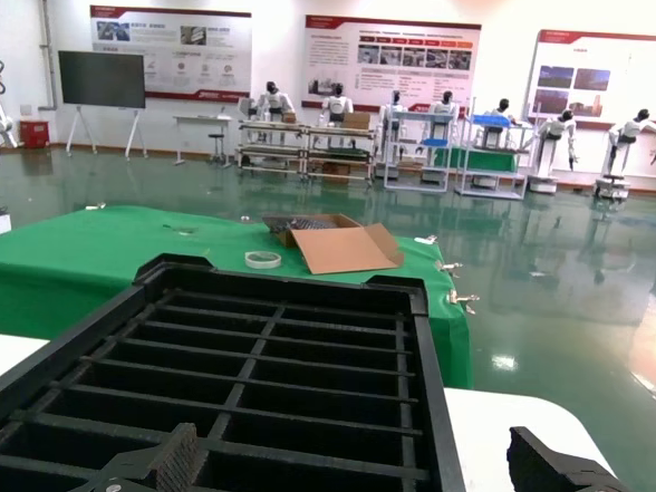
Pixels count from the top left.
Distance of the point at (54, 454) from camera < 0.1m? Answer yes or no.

No

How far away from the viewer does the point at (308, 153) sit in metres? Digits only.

5.94

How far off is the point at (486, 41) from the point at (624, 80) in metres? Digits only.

1.83

